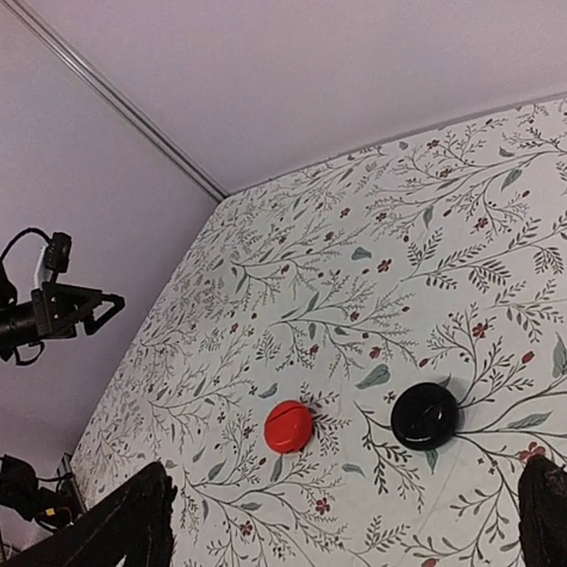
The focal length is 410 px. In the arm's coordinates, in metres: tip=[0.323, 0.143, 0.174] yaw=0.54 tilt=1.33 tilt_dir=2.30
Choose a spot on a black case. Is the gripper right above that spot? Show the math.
Black case: pixel (425, 417)
Where the gripper would land: (517, 540)
Gap right in the picture: about -0.040 m
Gap up in the picture: about 0.093 m
Picture right, in the arm's axes = (cos(yaw), sin(yaw)) = (cos(0.54), sin(0.54)) = (0.858, 0.514)
Picture up, in the arm's axes = (-sin(yaw), cos(yaw)) = (-0.514, 0.858)
Move = gap right * picture right + gap up * picture up = -0.040 * (0.858, 0.514) + 0.093 * (-0.514, 0.858) = (-0.082, 0.059) m
Goal = tip + move = (0.323, 0.143) + (-0.082, 0.059) = (0.241, 0.202) m
Distance to move = sqrt((-0.082)^2 + 0.059^2) = 0.101 m
Lined up (within 0.02 m)? 0.101 >= 0.02, so no
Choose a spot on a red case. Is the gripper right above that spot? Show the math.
Red case: pixel (288, 425)
Where the gripper would land: (517, 540)
Gap right in the picture: about -0.164 m
Gap up in the picture: about 0.125 m
Picture right, in the arm's axes = (cos(yaw), sin(yaw)) = (cos(0.54), sin(0.54)) = (0.858, 0.514)
Picture up, in the arm's axes = (-sin(yaw), cos(yaw)) = (-0.514, 0.858)
Move = gap right * picture right + gap up * picture up = -0.164 * (0.858, 0.514) + 0.125 * (-0.514, 0.858) = (-0.205, 0.023) m
Goal = tip + move = (0.323, 0.143) + (-0.205, 0.023) = (0.118, 0.166) m
Distance to move = sqrt((-0.205)^2 + 0.023^2) = 0.206 m
Lined up (within 0.02 m)? 0.206 >= 0.02, so no
